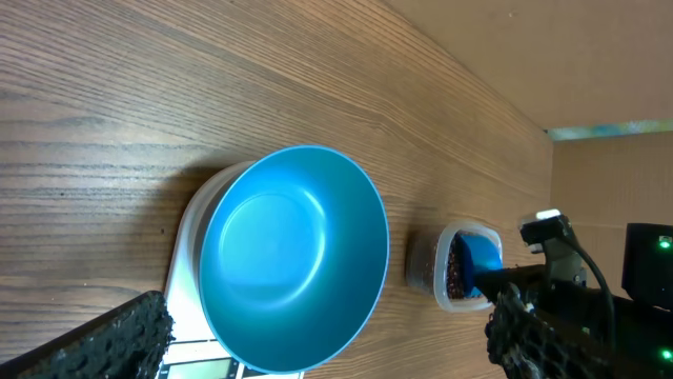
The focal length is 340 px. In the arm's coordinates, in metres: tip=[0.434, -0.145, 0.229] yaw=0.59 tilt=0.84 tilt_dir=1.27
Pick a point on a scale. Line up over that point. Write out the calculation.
Scale: pixel (197, 358)
Where the gripper would land: (142, 238)
Offset right in the image ≈ 0.039 m
Offset up in the image ≈ -0.100 m
Image right, in the arm's axes = (cos(yaw), sin(yaw)) = (cos(0.59), sin(0.59)) = (0.831, 0.556)
Image up, in the arm's axes = (-sin(yaw), cos(yaw)) = (-0.556, 0.831)
Move = offset right * image right + offset up * image up = 0.039 * (0.831, 0.556) + (-0.100) * (-0.556, 0.831) = (0.088, -0.061) m
New position = tip + move = (0.434, -0.145) + (0.088, -0.061) = (0.522, -0.206) m
Length of the move = sqrt(0.088^2 + (-0.061)^2) = 0.107 m
Already lined up (within 0.02 m)? 0.107 >= 0.02, so no
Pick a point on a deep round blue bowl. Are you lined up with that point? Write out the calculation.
Deep round blue bowl: pixel (298, 246)
Where the gripper would land: (142, 238)
Offset right in the image ≈ 0.121 m
Offset up in the image ≈ -0.012 m
Image right, in the arm's axes = (cos(yaw), sin(yaw)) = (cos(0.59), sin(0.59)) = (0.831, 0.556)
Image up, in the arm's axes = (-sin(yaw), cos(yaw)) = (-0.556, 0.831)
Move = offset right * image right + offset up * image up = 0.121 * (0.831, 0.556) + (-0.012) * (-0.556, 0.831) = (0.107, 0.057) m
New position = tip + move = (0.434, -0.145) + (0.107, 0.057) = (0.541, -0.088) m
Length of the move = sqrt(0.107^2 + 0.057^2) = 0.121 m
Lined up (within 0.02 m)? 0.121 >= 0.02, so no
